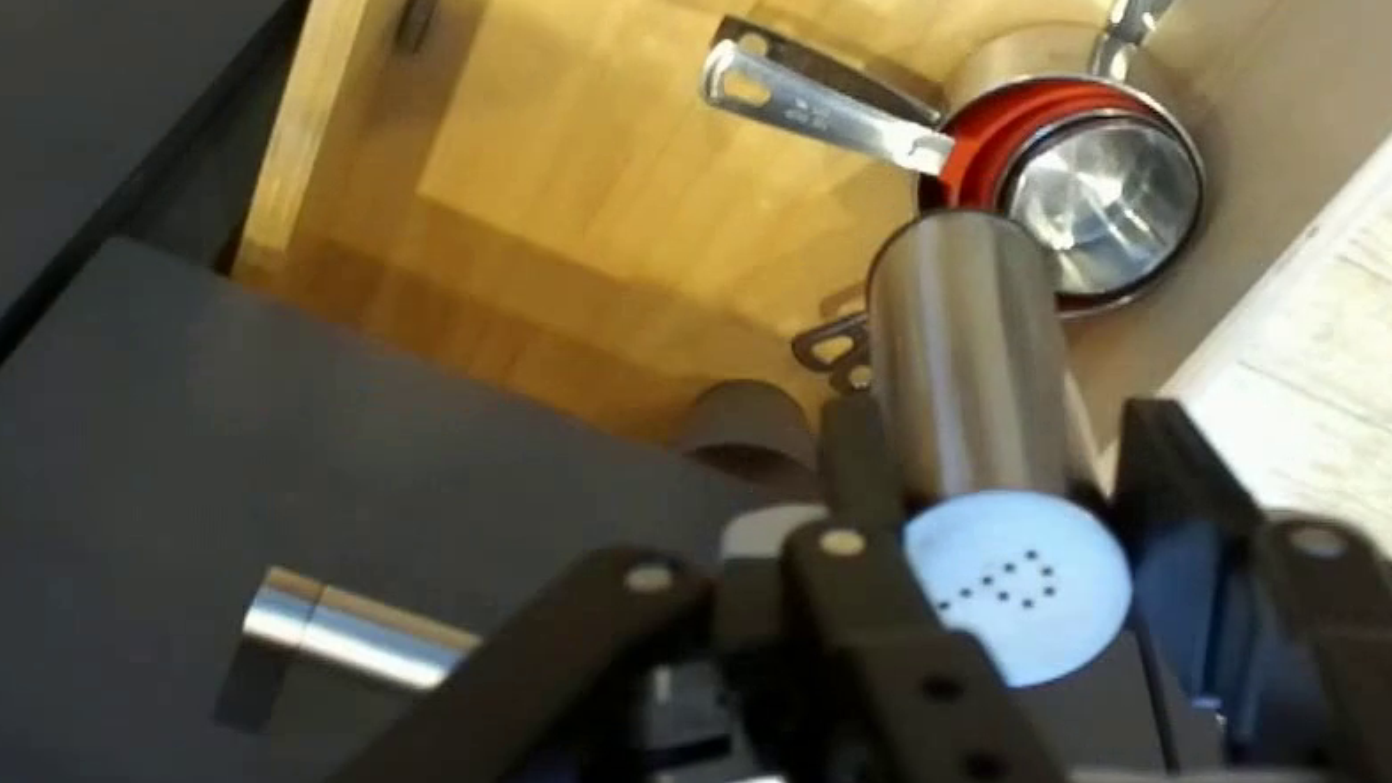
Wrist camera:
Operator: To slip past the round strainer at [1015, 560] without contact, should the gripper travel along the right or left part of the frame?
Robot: left
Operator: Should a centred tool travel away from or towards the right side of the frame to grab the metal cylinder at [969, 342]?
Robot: towards
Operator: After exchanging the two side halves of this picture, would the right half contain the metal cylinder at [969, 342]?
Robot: no
